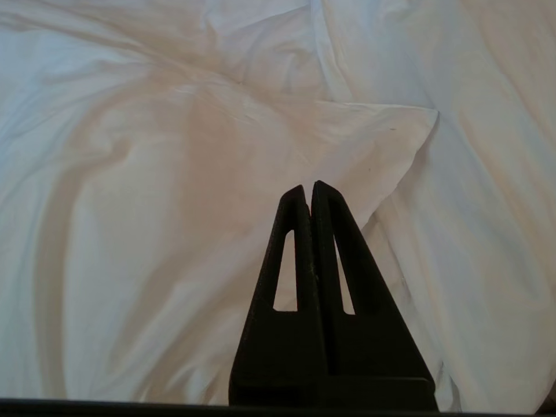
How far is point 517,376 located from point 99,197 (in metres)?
0.299

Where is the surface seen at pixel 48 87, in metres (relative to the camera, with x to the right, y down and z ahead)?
(-0.184, -0.097, 0.302)

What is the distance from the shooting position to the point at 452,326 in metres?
0.263

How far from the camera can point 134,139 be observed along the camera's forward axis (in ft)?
0.875

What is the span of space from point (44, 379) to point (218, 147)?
0.612ft

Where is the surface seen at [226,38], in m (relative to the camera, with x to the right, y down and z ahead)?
(-0.057, -0.191, 0.427)

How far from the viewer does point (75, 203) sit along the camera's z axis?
244 mm

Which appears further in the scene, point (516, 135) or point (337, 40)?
point (337, 40)

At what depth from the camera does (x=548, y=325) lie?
249 mm

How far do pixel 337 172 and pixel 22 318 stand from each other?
0.226 metres

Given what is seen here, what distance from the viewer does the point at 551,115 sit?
281mm

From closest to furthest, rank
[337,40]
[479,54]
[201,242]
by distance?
[201,242] → [479,54] → [337,40]

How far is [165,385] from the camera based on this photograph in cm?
20.4

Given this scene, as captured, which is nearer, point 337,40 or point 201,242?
point 201,242

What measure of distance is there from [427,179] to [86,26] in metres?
0.326

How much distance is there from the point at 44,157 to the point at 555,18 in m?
0.431

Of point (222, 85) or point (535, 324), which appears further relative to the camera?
point (222, 85)

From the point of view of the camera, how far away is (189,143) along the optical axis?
0.275 m

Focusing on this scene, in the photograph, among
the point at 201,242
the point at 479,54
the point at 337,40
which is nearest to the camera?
the point at 201,242

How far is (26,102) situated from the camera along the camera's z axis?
29.7cm

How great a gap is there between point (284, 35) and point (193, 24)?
0.355 ft

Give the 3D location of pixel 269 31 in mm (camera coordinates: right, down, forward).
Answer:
(-10, -199, 426)

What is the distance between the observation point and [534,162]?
10.69 inches
